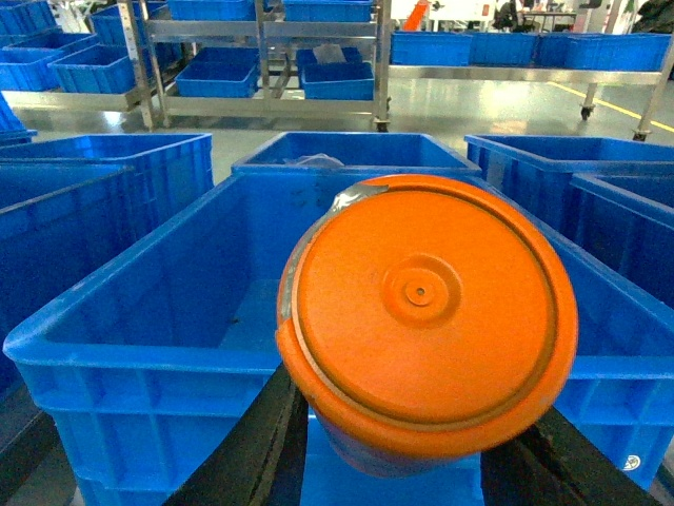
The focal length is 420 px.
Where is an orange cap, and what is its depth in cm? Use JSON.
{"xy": [427, 336], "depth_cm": 6.1}
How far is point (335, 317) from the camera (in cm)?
6.3
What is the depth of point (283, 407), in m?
0.07
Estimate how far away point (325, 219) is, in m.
0.07
